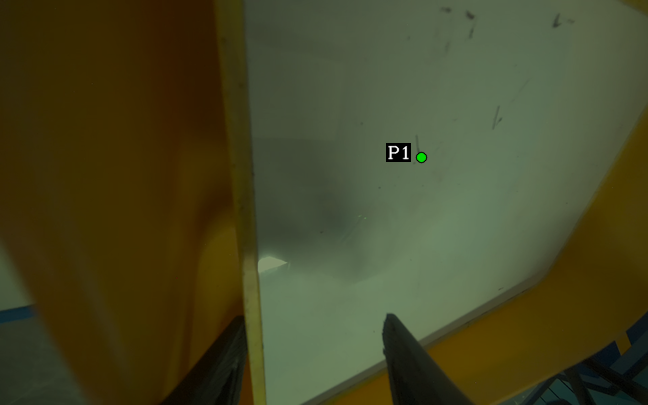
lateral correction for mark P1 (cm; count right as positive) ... 4.3
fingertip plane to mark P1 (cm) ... 2.8
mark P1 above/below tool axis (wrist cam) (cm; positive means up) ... 6.0
